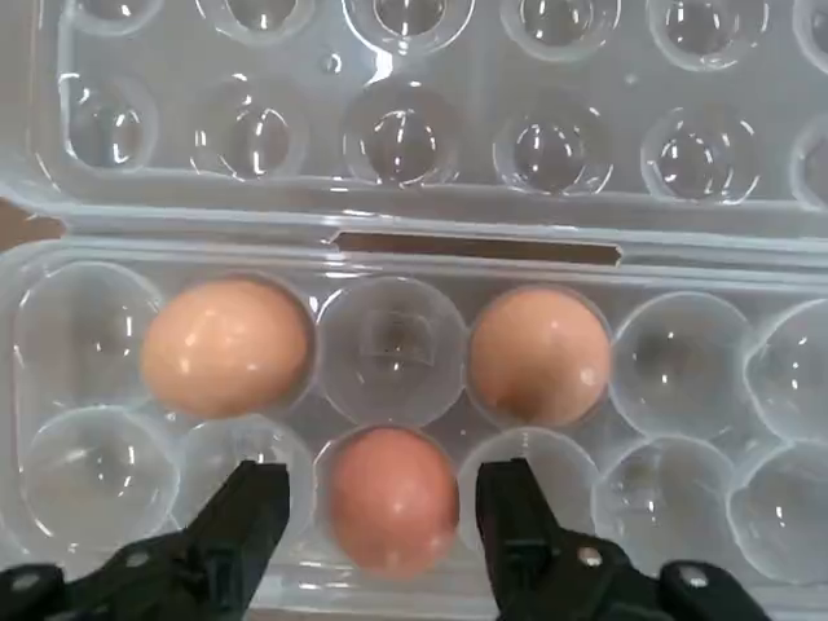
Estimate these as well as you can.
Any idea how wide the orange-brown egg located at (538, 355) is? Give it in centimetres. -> 4
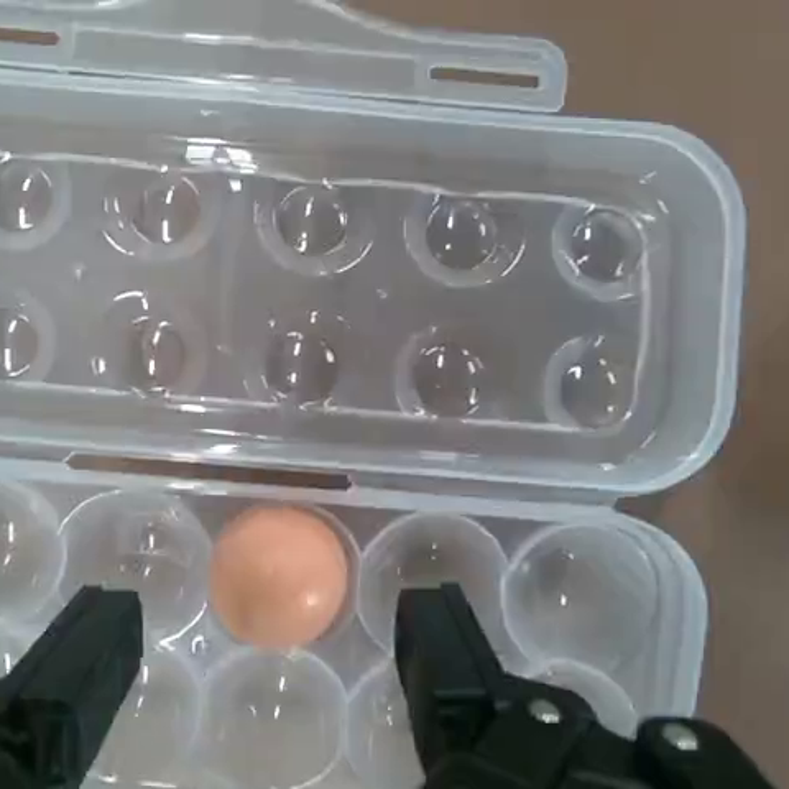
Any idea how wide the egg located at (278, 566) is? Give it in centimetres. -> 4
